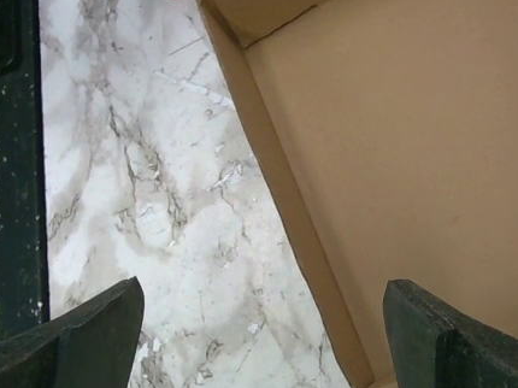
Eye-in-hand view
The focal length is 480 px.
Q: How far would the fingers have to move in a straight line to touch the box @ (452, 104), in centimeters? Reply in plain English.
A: Measured from the fingertips, the box @ (452, 104) is 19.7cm away.
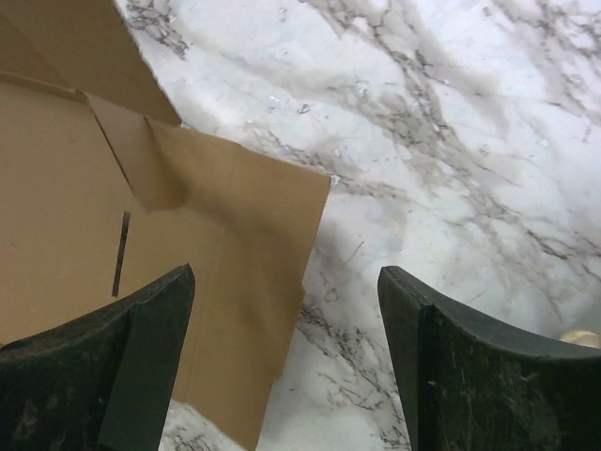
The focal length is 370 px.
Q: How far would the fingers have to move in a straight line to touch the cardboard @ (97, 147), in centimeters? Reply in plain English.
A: Measured from the fingertips, the cardboard is 16.9cm away.
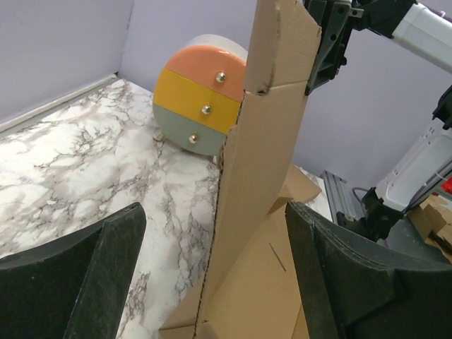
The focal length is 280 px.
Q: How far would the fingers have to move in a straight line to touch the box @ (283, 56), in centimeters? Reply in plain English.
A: Measured from the fingertips, the box @ (283, 56) is 11.5cm away.
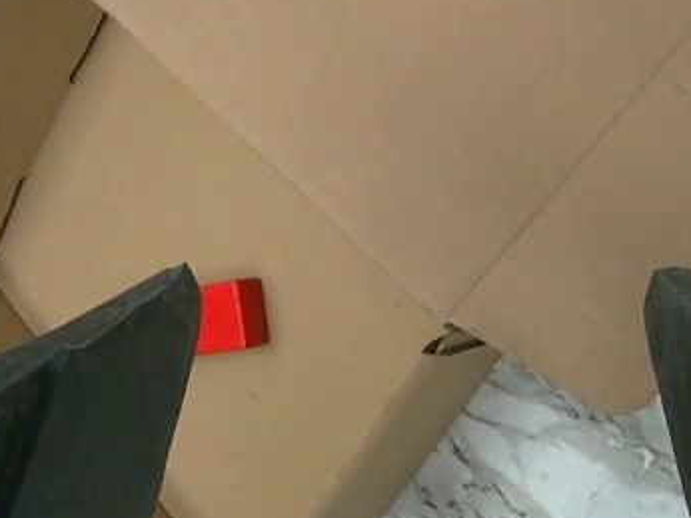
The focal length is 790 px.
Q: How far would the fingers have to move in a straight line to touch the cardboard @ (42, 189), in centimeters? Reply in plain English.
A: Measured from the fingertips, the cardboard @ (42, 189) is 32.0cm away.
